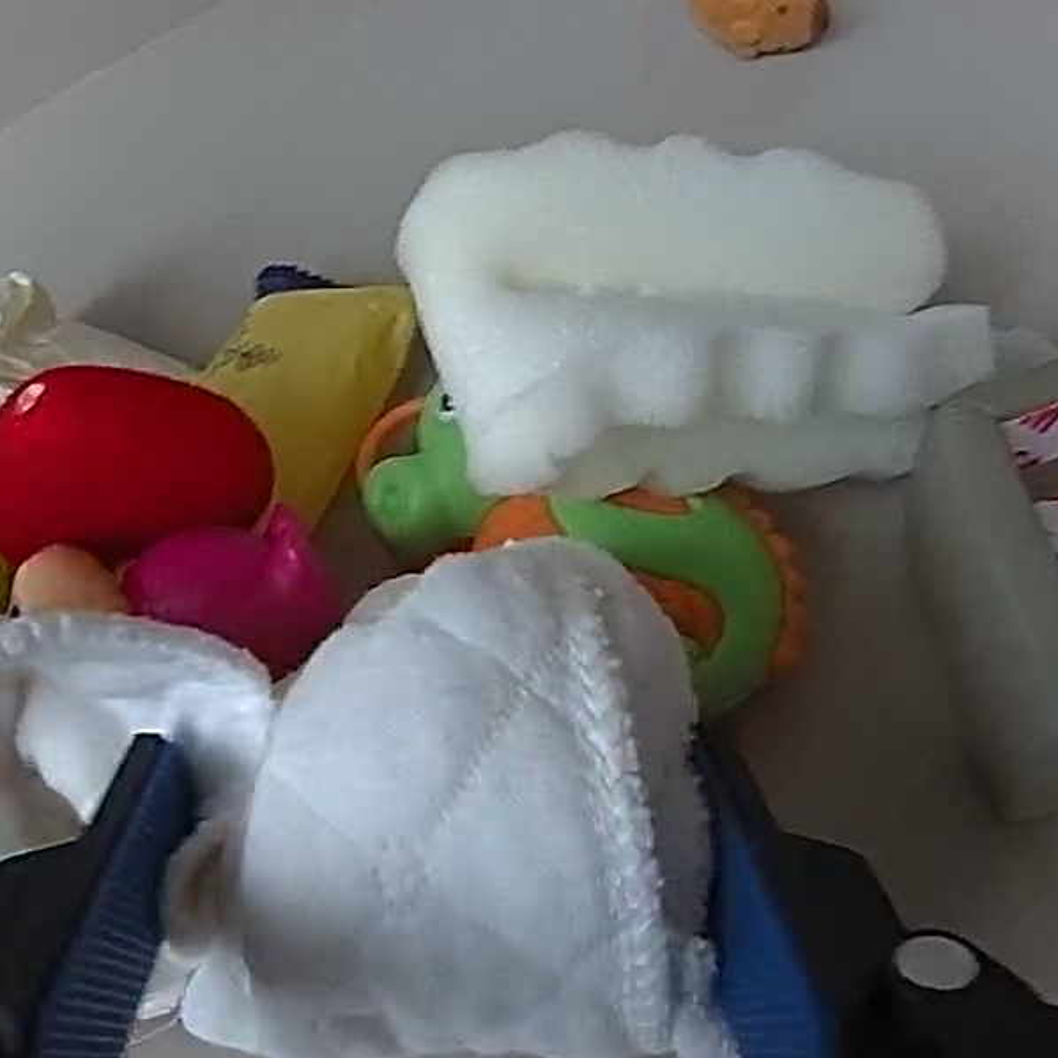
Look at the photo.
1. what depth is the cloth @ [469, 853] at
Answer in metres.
0.093 metres
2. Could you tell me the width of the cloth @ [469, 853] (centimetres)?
4.3 centimetres
